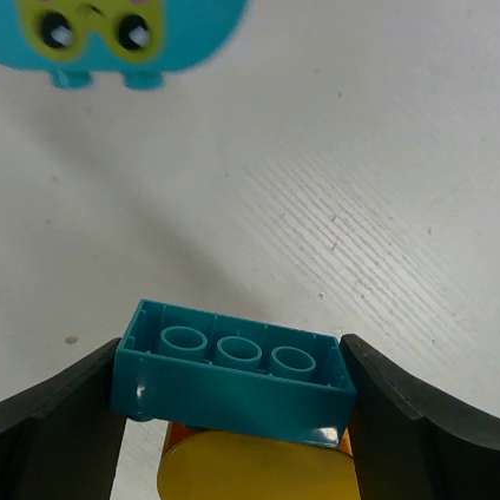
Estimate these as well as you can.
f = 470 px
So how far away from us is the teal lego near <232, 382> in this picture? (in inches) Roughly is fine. 5
